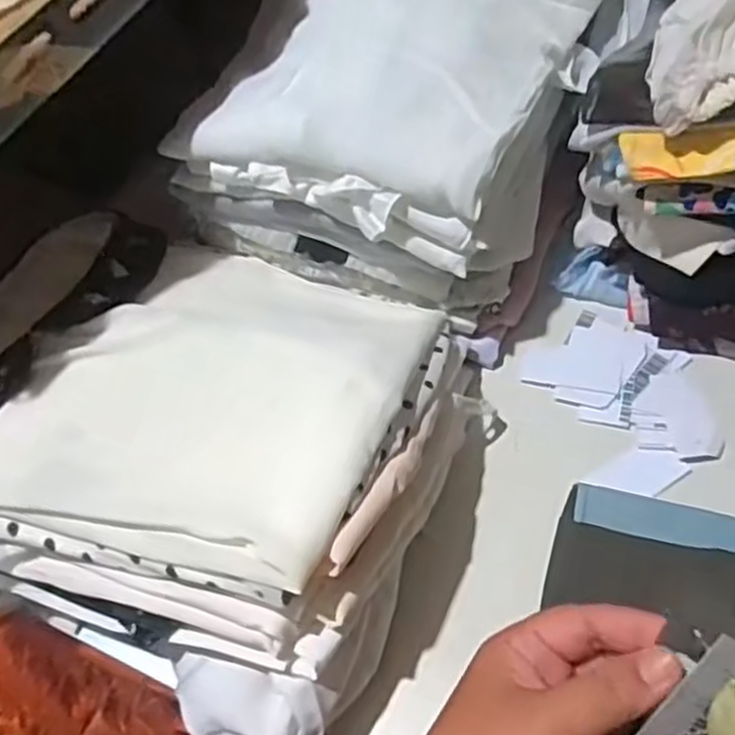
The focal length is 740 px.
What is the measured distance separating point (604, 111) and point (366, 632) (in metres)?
0.348

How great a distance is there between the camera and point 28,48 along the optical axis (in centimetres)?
38.6

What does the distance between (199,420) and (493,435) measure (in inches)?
8.31

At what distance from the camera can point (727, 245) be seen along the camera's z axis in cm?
46.3

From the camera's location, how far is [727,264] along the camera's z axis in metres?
0.478

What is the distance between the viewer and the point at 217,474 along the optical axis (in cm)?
37.0

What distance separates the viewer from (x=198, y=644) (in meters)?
0.385

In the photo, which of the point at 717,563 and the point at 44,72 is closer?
the point at 44,72

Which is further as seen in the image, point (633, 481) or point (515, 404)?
point (515, 404)

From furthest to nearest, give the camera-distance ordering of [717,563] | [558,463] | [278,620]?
1. [558,463]
2. [717,563]
3. [278,620]

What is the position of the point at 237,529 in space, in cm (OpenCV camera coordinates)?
(-5.9, 7.5, 35.1)

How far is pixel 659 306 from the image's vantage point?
518 mm

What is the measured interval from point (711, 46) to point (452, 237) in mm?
182

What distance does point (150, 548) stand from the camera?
14.46 inches

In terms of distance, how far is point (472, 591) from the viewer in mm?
448

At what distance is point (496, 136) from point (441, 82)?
5.5 centimetres

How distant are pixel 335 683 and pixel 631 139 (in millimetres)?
357

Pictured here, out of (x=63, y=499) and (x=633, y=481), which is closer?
(x=63, y=499)

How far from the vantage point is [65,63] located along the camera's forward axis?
0.405 meters

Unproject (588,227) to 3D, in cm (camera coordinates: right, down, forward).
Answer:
(17.6, -11.1, 57.1)

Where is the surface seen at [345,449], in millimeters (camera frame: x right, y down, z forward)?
(-10, 41, 368)

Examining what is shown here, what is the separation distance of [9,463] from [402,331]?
223 mm

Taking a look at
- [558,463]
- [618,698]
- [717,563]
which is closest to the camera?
[618,698]
